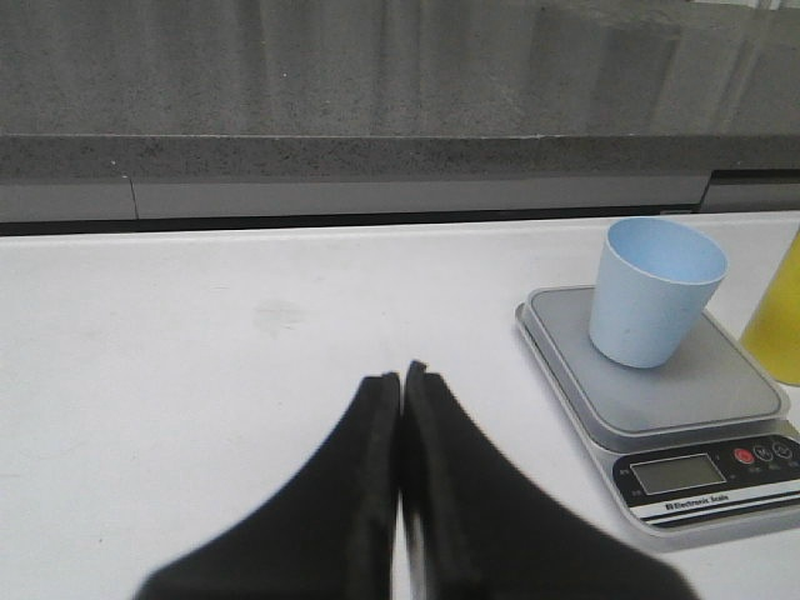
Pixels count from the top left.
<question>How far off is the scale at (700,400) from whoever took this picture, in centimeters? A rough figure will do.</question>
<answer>Around 40 centimeters</answer>
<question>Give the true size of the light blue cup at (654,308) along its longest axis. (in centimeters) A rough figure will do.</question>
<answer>Around 10 centimeters</answer>
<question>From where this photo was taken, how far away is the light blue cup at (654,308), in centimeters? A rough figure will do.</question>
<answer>Around 38 centimeters</answer>
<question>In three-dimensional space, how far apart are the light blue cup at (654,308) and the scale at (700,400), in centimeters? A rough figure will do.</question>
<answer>Around 7 centimeters</answer>
